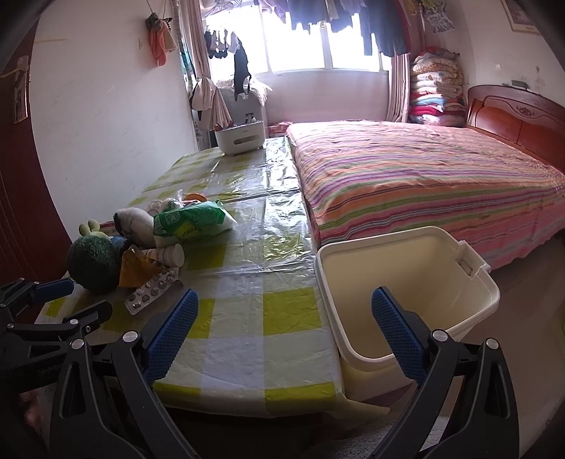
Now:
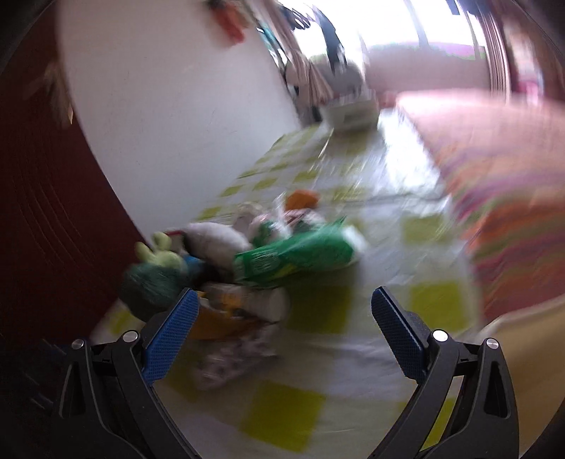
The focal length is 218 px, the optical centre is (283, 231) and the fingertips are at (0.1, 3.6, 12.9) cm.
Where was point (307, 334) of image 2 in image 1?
[200, 270]
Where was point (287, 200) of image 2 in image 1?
[184, 196]
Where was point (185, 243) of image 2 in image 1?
[116, 223]
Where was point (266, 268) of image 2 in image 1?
[173, 219]
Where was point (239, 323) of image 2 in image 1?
[156, 269]
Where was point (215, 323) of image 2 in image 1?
[140, 271]
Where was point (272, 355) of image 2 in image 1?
[178, 279]
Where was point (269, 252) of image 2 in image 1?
[175, 211]
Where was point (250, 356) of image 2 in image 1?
[164, 282]
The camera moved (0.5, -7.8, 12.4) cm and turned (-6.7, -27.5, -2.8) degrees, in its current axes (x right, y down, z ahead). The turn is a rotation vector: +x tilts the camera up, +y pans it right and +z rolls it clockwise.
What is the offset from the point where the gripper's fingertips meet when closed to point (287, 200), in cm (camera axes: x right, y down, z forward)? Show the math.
Same point in image 1: (184, 196)
Lens distortion: too large to triangulate
Depth ~ 34.8 cm
Right of the camera = (x - centre x) * depth / focal length = (287 - 283) * 34.8 / 218 = 0.6 cm
Down from the camera = (y - centre y) * depth / focal length = (200 - 231) * 34.8 / 218 = -4.9 cm
From the fingertips = (right, down, depth) - fingertips = (0.6, -4.9, 34.8) - (0.1, 3.6, 12.9) = (0.5, -8.5, 21.9) cm
If I closed now, would that point be between the fingertips? no
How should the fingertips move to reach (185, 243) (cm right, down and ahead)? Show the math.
Same point in image 1: (116, 223)
Lens distortion: too large to triangulate
Depth ~ 23.2 cm
Right of the camera ~ -11.3 cm
Down from the camera ~ 1.3 cm
From the fingertips = (right, down, depth) - fingertips = (-11.3, 1.3, 23.2) - (0.1, 3.6, 12.9) = (-11.4, -2.3, 10.3) cm
If I closed now, would that point be between the fingertips? no
